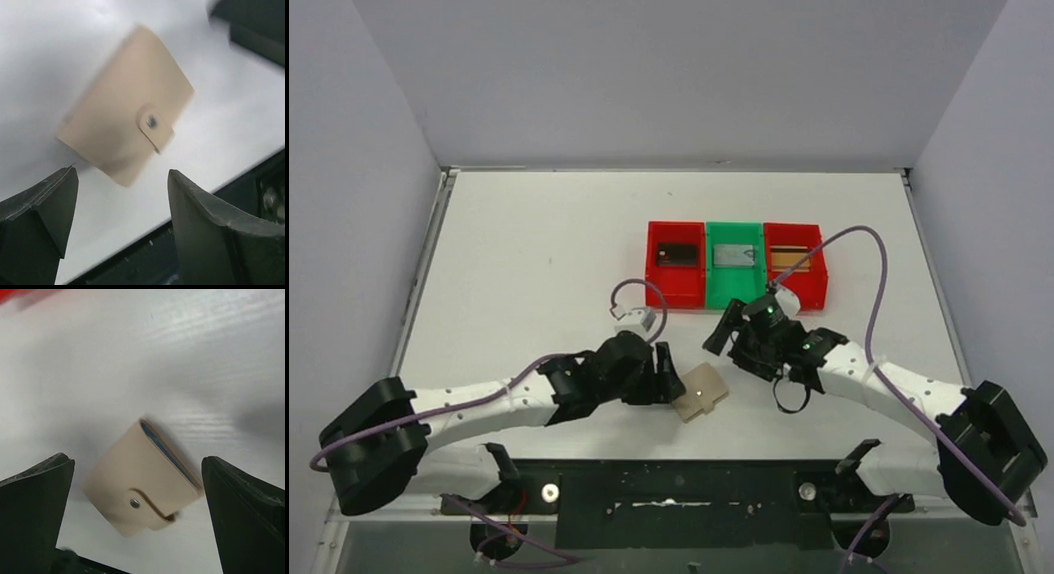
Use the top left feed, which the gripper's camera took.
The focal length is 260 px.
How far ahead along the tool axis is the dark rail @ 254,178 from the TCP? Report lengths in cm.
9.7 centimetres
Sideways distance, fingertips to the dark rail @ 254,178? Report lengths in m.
0.166 metres to the right
